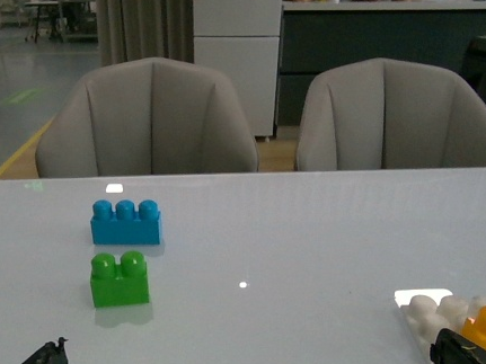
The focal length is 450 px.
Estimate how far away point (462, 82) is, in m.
0.968
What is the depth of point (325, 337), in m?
0.473
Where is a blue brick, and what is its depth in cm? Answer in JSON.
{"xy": [122, 227], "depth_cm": 62.4}
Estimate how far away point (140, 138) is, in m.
1.042
